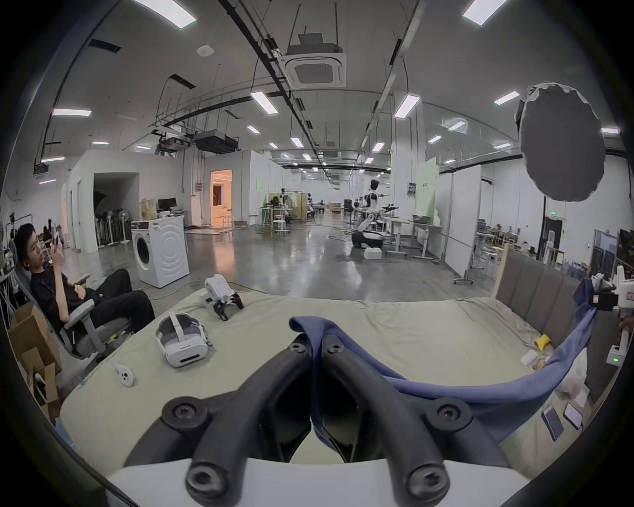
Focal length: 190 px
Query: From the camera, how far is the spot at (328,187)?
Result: Around 680.9 cm.
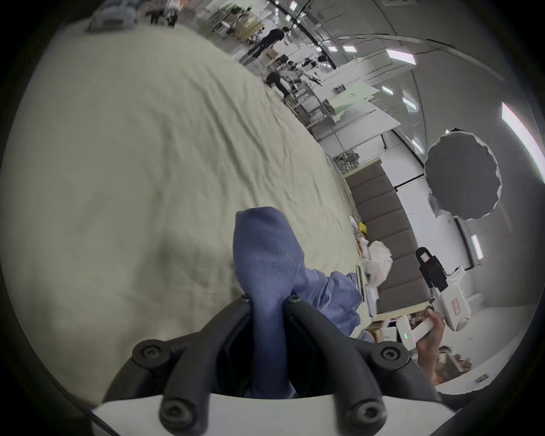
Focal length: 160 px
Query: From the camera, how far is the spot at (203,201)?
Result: Around 18.5 cm.
